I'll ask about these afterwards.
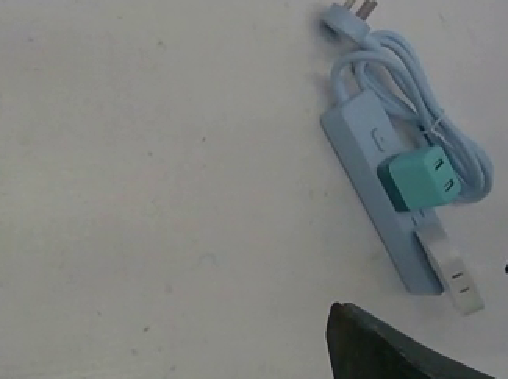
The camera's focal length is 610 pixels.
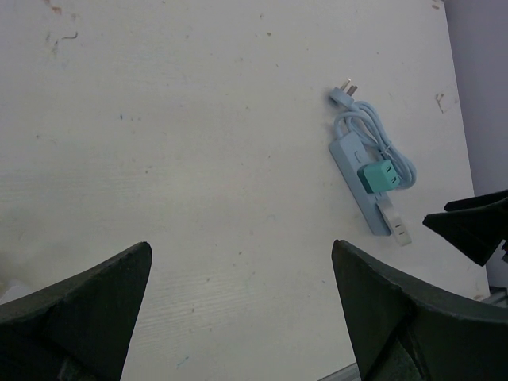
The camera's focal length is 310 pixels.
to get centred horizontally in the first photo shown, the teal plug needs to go left.
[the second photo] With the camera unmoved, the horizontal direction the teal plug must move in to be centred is left.
